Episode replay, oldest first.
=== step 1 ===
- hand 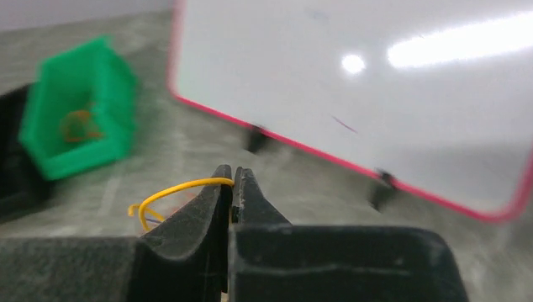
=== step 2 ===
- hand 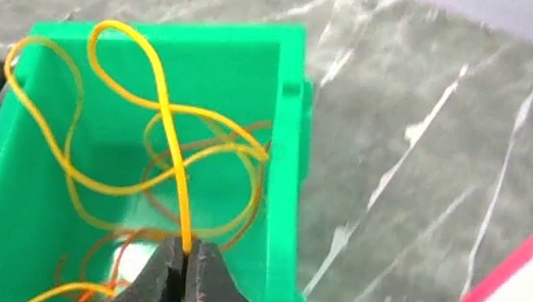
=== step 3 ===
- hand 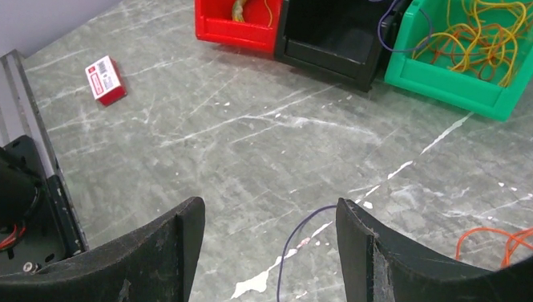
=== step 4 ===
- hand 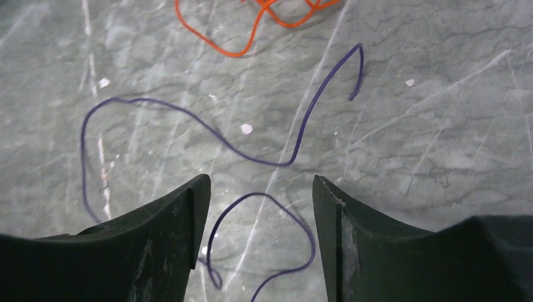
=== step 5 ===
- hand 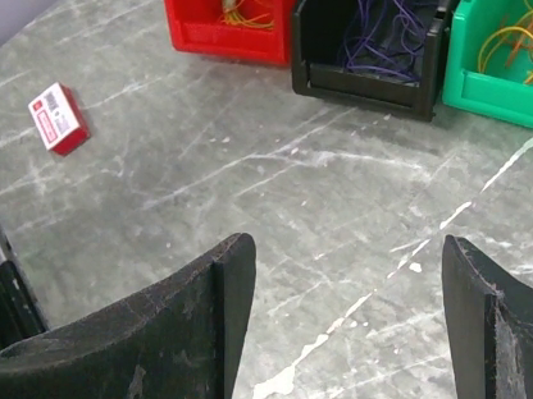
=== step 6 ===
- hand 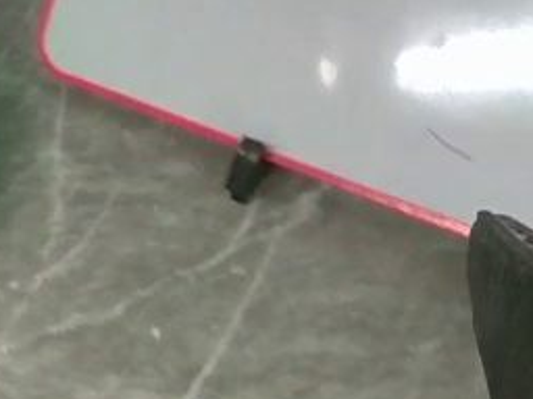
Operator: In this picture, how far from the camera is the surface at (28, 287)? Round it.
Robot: The surface at (28, 287) has a depth from the camera of 49 centimeters.
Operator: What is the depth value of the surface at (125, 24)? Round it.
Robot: From where the picture was taken, the surface at (125, 24) is about 53 centimeters away.
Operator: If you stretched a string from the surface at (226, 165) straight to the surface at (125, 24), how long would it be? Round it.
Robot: From the surface at (226, 165) to the surface at (125, 24) it is 10 centimeters.
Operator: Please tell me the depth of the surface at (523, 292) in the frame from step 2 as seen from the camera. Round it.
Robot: From where the picture was taken, the surface at (523, 292) in the frame from step 2 is about 22 centimeters away.
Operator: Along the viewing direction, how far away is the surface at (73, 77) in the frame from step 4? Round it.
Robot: The range from the camera to the surface at (73, 77) in the frame from step 4 is 20 centimeters.
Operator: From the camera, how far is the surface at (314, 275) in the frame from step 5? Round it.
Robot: The range from the camera to the surface at (314, 275) in the frame from step 5 is 42 centimeters.
